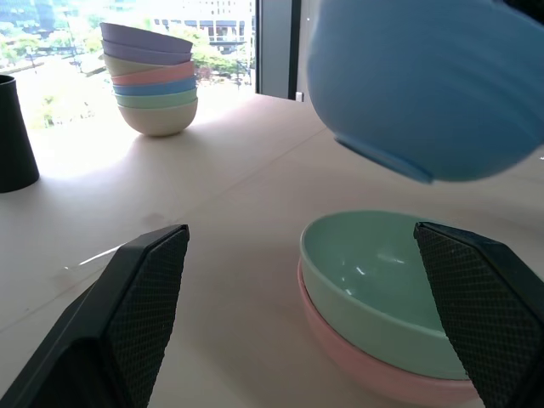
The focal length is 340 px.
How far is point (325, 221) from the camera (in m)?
0.241
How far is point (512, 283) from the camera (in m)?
0.064
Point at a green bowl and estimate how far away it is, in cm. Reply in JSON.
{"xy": [363, 272], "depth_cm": 25.5}
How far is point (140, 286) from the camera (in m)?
0.068
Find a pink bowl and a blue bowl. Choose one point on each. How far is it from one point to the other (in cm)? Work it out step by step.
Pink bowl: pixel (182, 71), depth ≈ 49.8 cm
Blue bowl: pixel (165, 88), depth ≈ 49.5 cm
Offset in the image plane ≈ 3.6 cm
Depth offset = 49.8 - 49.5 = 0.3 cm
Total distance = √(offset in the image plane² + depth offset²) = √(3.6² + 0.3²) = 3.6 cm
